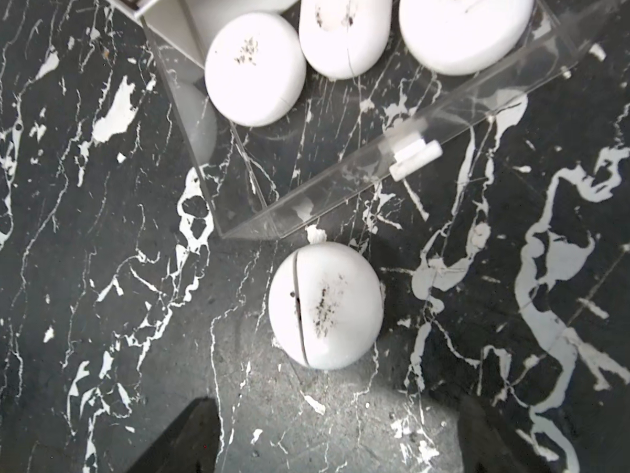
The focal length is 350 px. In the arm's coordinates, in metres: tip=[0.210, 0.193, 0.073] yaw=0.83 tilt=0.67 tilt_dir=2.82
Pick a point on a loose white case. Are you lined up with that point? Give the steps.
Loose white case: at (324, 312)
Where the gripper would land if lowered straight down: (384, 358)
Gap right in the image ≈ -0.020 m
Gap up in the image ≈ 0.019 m
Image right, in the arm's axes = (cos(yaw), sin(yaw)) = (cos(0.83), sin(0.83)) = (0.675, 0.738)
Image up, in the arm's axes = (-sin(yaw), cos(yaw)) = (-0.738, 0.675)
Move = gap right * image right + gap up * image up = -0.020 * (0.675, 0.738) + 0.019 * (-0.738, 0.675) = (-0.028, -0.002) m
New position = tip + move = (0.210, 0.193) + (-0.028, -0.002) = (0.182, 0.191) m
Distance to move = sqrt((-0.028)^2 + (-0.002)^2) = 0.028 m
Lined up (within 0.02 m)? 0.028 >= 0.02, so no
